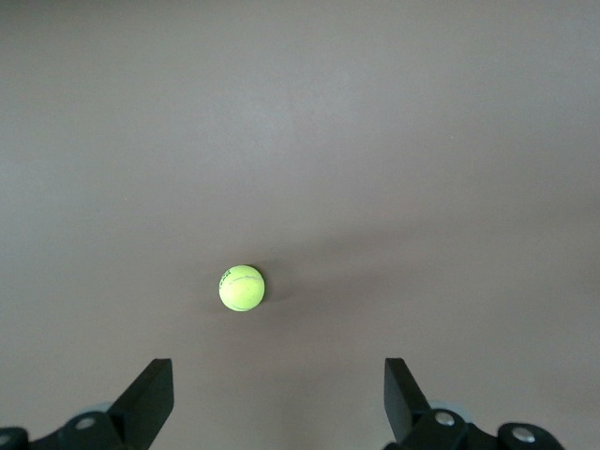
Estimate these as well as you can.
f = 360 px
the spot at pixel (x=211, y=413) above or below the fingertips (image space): below
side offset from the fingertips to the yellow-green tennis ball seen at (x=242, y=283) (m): left by 0.075
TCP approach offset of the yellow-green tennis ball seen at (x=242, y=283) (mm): 339
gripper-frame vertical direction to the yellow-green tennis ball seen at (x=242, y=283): down
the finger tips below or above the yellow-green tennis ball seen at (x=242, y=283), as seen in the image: below
